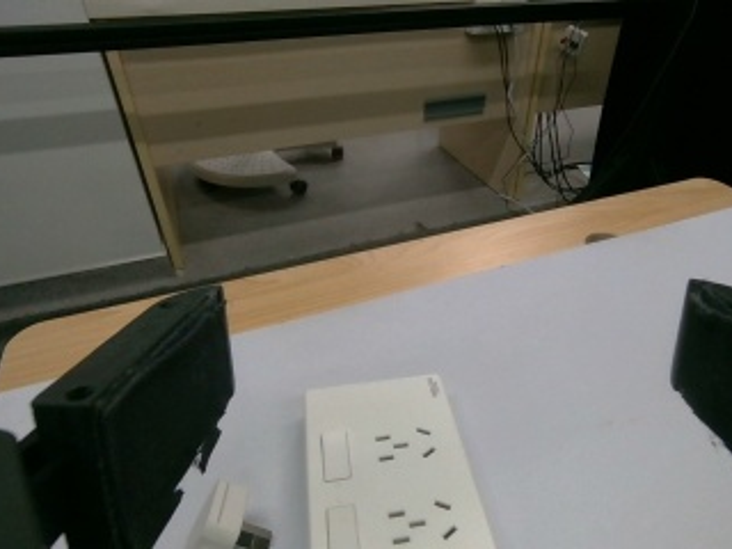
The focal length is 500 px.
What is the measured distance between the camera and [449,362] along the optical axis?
0.354m

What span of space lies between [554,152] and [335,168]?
34.08 inches

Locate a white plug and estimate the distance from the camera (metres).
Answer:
(225, 518), 0.231 metres

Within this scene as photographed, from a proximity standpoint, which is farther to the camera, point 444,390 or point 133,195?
point 133,195

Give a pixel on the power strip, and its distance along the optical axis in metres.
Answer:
(392, 470), 0.261 metres

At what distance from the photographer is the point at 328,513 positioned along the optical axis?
0.243 m

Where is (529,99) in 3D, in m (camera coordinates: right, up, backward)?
(0.535, 0.572, -1.584)

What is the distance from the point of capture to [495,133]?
69.97 inches

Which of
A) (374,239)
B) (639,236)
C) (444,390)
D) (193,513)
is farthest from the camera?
(374,239)

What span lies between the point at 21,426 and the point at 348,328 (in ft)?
0.707

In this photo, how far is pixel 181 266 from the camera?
58.97 inches

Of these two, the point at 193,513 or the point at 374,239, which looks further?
the point at 374,239

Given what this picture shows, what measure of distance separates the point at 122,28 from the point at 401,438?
0.821 metres

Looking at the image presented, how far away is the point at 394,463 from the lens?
0.264m

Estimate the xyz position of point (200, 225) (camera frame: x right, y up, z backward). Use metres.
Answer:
(-0.555, 0.166, -1.715)

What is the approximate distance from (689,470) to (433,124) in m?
1.379

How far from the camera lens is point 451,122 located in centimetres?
154.9

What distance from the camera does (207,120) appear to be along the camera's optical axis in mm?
1304

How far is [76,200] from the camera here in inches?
50.48
